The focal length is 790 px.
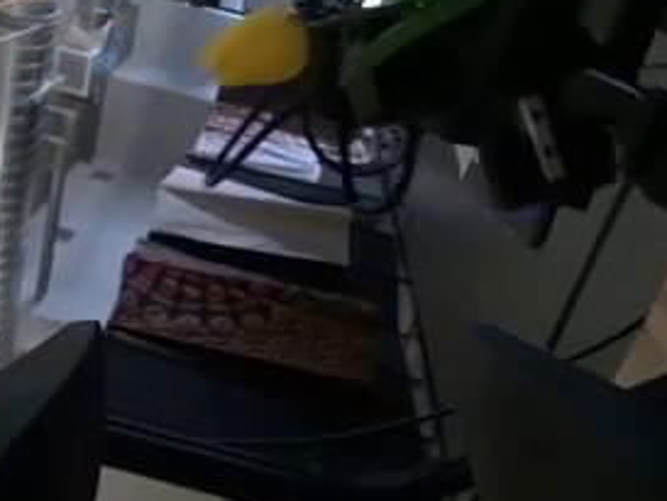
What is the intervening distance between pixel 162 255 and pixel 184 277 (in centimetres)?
54.0

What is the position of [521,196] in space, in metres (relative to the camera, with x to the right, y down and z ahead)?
(0.095, -0.028, 0.430)

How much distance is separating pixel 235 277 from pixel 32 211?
2.08m

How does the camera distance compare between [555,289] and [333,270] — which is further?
[333,270]

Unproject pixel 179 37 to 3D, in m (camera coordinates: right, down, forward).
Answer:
(-1.082, -1.487, 5.436)

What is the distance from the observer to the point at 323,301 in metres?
3.87

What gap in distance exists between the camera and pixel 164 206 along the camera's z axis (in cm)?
497.3

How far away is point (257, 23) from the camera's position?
359 millimetres

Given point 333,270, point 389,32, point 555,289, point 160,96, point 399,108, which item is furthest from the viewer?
point 160,96

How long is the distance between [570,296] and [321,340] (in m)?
1.21

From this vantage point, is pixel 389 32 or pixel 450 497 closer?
pixel 389 32

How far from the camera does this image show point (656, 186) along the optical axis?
57.0 cm

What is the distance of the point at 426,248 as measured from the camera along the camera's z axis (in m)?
4.87

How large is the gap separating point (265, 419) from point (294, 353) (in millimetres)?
326

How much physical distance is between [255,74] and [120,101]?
17.733 feet

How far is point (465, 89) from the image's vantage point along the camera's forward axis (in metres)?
0.43

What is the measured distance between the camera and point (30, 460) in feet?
0.23

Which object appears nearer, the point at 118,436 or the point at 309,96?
the point at 309,96

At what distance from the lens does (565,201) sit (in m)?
0.43

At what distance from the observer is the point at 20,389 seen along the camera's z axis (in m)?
0.08

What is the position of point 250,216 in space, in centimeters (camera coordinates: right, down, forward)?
(-53.4, -21.5, 498.4)

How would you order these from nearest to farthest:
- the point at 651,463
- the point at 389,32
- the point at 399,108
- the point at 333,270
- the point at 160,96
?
1. the point at 651,463
2. the point at 389,32
3. the point at 399,108
4. the point at 333,270
5. the point at 160,96

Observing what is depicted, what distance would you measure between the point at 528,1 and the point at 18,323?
5638 millimetres
